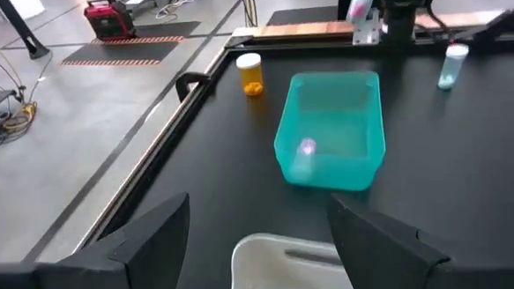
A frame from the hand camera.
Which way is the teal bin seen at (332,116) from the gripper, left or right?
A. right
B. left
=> A.
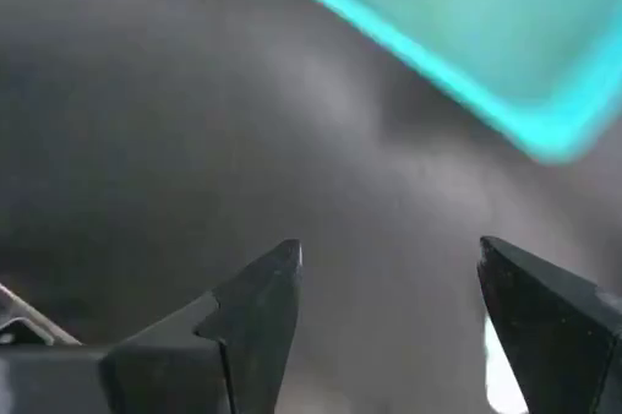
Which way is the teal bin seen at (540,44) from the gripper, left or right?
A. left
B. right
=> B.
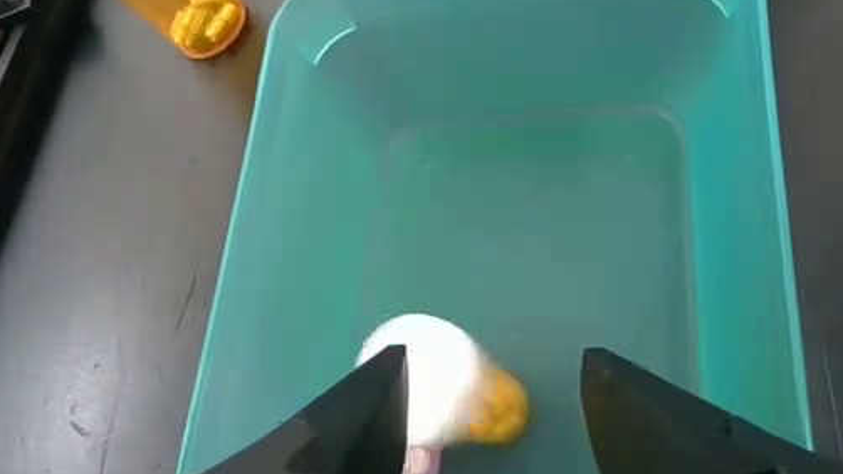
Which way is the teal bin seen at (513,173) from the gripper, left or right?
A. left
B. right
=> B.
